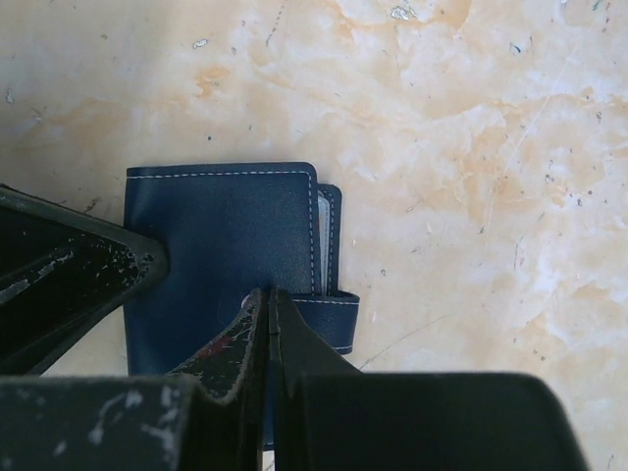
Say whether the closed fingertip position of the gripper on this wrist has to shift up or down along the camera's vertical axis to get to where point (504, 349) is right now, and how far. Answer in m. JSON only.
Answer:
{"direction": "down", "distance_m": 0.031}

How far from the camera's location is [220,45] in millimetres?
163

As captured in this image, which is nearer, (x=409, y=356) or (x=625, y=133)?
(x=409, y=356)

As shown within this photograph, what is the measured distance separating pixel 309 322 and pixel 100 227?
80 millimetres

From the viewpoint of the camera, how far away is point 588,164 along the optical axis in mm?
211

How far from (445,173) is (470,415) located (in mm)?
169

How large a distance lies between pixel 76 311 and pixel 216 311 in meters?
0.05

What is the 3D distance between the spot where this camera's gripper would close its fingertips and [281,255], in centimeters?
1.6

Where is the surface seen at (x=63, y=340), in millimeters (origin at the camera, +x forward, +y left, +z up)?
(115, 72, -30)

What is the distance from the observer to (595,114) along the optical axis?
0.21 meters

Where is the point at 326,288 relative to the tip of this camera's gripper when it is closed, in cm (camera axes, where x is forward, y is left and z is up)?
(1.6, -2.0, 0.1)

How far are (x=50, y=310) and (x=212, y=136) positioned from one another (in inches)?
3.34

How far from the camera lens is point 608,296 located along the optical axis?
8.50 inches

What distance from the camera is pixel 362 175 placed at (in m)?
0.18

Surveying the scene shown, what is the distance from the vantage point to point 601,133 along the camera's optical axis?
21.3 cm

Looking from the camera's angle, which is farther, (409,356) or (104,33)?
(409,356)

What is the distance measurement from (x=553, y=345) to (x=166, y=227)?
0.607ft

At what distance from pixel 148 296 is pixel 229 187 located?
0.05 m

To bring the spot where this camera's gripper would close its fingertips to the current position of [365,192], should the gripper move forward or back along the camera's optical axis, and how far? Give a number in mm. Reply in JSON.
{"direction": "forward", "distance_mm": 33}

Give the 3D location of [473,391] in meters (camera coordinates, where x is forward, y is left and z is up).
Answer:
(0.034, -0.012, -0.012)

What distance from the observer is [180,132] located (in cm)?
16.0

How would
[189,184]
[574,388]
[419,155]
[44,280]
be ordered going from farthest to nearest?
[574,388]
[419,155]
[189,184]
[44,280]

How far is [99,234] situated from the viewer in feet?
0.40

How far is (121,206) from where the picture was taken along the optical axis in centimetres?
15.4

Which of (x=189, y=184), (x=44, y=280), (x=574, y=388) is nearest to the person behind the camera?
(x=44, y=280)

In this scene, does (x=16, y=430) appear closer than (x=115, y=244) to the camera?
Yes

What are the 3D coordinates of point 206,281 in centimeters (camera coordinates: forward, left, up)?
(14.9, 3.8, -1.6)
